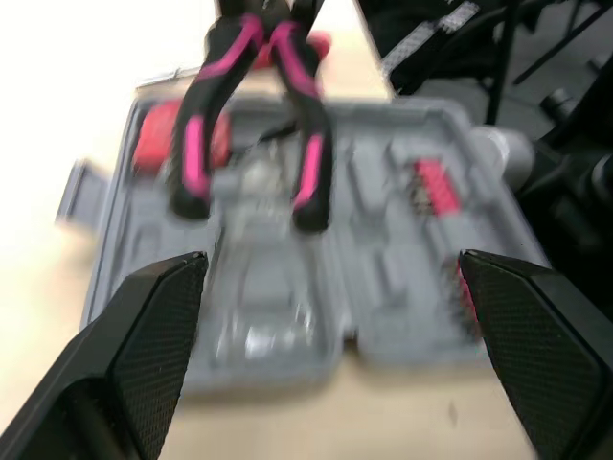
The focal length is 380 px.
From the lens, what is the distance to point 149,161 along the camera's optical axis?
236 mm

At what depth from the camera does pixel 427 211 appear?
241mm

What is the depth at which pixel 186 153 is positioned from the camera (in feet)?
0.430

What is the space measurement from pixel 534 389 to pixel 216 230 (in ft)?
0.590

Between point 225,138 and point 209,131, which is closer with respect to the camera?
point 209,131

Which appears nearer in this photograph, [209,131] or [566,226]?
[209,131]

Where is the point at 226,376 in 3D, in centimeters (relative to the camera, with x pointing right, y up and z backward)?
(-3.6, -6.7, -17.2)

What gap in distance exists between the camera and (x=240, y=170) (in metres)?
0.251

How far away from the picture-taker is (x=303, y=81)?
0.158 meters

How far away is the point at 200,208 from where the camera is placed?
126mm

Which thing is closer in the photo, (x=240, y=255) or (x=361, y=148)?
(x=240, y=255)

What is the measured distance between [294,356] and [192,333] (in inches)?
4.06

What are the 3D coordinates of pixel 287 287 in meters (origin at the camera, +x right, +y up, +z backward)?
(-0.009, -0.032, -0.207)

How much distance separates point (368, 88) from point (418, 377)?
245mm

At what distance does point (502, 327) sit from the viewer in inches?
3.25

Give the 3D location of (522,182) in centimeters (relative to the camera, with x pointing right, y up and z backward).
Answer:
(22.1, 4.9, -37.6)

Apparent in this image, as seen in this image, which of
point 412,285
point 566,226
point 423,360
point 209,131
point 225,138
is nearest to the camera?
point 209,131

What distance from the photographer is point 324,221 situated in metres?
0.129

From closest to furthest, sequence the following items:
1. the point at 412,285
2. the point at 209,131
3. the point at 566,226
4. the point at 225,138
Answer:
the point at 209,131, the point at 412,285, the point at 225,138, the point at 566,226

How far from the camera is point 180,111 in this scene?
144 mm

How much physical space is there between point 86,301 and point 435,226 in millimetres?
199

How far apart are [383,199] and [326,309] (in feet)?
0.265

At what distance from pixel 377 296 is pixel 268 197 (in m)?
0.092
